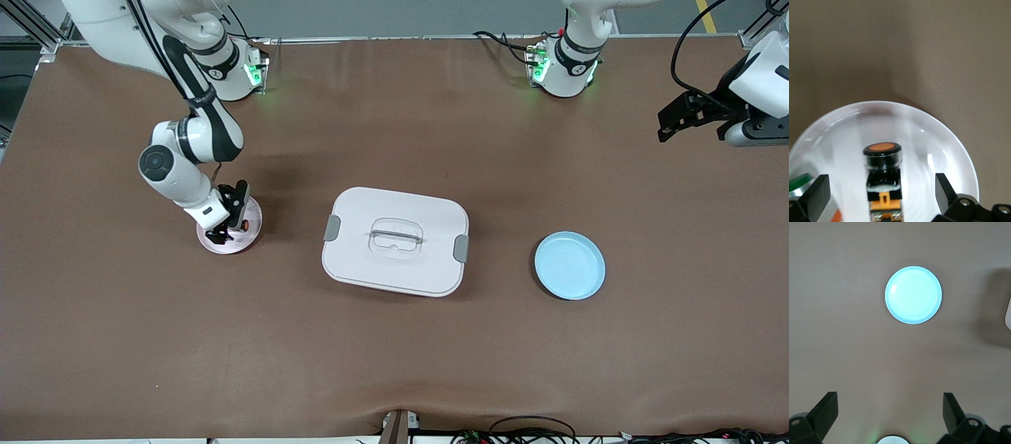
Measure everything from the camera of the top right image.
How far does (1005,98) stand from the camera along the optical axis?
0.572 feet

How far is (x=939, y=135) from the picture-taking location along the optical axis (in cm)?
16.6

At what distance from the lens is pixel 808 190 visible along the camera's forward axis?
0.119 metres

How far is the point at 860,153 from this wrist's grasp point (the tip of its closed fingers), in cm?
3.0

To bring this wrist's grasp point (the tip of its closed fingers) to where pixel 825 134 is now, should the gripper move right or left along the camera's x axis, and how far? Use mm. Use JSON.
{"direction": "left", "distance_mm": 53}

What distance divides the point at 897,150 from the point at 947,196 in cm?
5.0

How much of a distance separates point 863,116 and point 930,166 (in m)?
0.080

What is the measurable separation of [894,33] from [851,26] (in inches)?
1.62

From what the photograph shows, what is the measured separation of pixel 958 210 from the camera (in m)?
0.098

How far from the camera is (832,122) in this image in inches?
6.26

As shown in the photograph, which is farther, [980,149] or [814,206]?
[980,149]

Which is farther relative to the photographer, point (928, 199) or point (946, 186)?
point (928, 199)

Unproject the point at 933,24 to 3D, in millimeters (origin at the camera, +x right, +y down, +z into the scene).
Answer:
(31, -80, 166)

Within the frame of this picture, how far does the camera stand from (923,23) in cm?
16.6

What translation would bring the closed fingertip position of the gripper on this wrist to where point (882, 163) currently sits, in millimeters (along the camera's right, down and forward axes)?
(3, -19, -24)

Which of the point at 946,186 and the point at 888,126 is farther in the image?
the point at 888,126

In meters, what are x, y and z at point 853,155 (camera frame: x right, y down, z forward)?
(-0.045, 0.043, 0.171)

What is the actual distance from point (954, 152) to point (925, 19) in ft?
0.411

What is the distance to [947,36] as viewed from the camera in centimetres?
16.8

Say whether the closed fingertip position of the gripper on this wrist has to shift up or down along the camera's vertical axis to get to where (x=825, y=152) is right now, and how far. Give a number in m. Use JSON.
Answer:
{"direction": "up", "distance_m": 0.021}

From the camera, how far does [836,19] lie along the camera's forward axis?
16.4cm

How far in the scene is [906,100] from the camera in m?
0.173

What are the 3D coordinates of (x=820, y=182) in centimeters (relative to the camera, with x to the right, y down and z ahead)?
(-6.0, 5.3, 13.2)

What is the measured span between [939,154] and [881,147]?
58 millimetres

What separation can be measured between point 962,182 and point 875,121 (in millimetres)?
100
